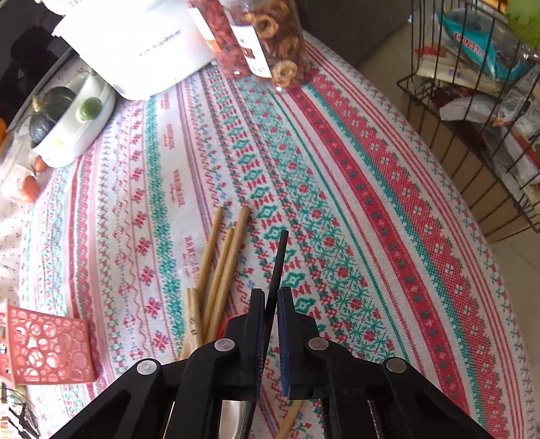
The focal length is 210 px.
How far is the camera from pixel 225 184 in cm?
20.2

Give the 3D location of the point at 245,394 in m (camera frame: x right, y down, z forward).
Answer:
(-0.008, 0.050, 0.063)

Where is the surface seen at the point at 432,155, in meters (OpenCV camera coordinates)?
(0.130, -0.057, 0.165)

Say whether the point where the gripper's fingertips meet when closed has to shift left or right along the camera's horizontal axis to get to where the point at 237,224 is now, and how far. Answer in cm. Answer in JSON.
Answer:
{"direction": "left", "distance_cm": 2.6}

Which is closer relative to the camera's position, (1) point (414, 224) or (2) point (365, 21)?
(1) point (414, 224)

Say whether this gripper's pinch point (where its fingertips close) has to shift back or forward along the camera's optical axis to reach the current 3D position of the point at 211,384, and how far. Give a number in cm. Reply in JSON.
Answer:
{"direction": "back", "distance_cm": 7.1}

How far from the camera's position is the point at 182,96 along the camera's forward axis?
0.263m

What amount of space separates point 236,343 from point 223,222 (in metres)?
0.124

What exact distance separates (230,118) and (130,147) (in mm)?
134

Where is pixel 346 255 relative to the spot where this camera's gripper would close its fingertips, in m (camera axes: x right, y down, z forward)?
(0.047, -0.018, 0.027)

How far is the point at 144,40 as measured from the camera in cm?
18.8

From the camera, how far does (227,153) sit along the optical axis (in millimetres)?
213

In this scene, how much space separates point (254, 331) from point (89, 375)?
8.75 inches

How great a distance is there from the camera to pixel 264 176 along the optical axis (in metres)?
0.194

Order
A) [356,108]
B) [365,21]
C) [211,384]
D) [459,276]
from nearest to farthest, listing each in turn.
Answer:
[211,384], [459,276], [356,108], [365,21]

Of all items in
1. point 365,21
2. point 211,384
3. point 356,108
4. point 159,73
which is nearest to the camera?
point 211,384

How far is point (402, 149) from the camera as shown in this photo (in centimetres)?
16.7

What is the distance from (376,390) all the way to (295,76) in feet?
0.797

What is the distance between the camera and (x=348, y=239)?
0.159 m

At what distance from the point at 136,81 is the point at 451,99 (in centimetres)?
41.6

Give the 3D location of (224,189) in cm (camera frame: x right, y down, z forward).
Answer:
(-3.9, -3.1, 20.1)

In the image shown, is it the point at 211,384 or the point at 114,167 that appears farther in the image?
the point at 114,167

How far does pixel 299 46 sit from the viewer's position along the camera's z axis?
17.9cm

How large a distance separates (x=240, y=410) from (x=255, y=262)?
10.6cm

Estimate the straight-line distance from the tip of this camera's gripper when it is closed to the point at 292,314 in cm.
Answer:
3.3

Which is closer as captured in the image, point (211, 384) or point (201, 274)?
point (211, 384)

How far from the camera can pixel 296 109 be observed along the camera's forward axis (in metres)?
0.210
